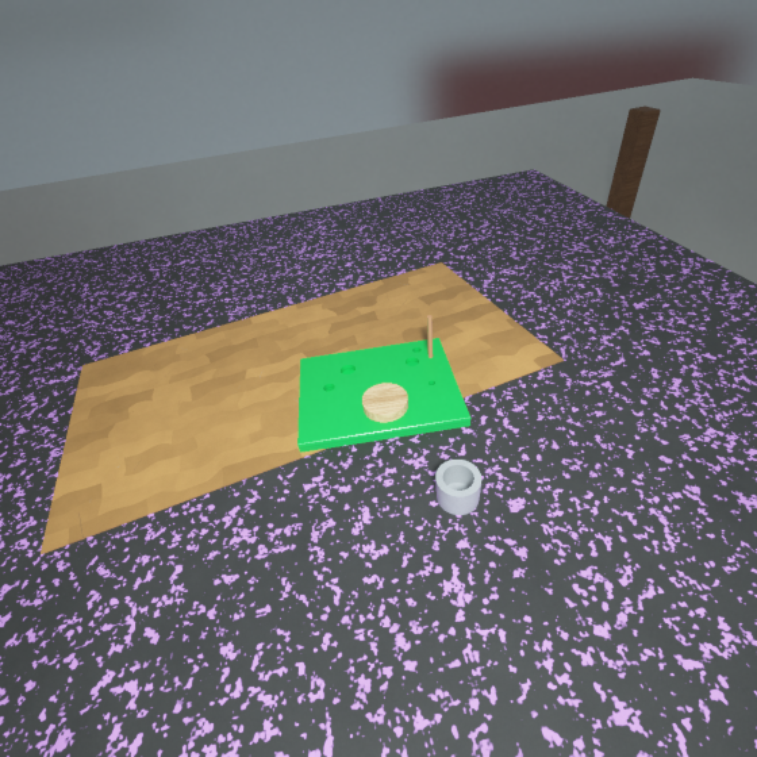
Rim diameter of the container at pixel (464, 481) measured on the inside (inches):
0.8 inches
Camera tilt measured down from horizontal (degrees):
41 deg
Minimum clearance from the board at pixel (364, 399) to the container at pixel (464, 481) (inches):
1.8 inches
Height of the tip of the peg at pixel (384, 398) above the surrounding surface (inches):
0.3 inches
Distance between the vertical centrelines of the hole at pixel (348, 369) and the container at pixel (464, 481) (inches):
6.3 inches
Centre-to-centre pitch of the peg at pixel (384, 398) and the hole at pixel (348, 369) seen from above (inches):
2.5 inches
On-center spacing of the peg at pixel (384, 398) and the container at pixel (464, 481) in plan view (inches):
3.8 inches
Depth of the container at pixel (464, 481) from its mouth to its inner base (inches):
0.8 inches
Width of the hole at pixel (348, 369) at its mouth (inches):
0.6 inches
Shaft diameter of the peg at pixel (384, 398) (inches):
1.5 inches
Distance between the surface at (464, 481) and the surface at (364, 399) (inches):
4.2 inches
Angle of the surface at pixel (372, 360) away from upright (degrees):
90 deg
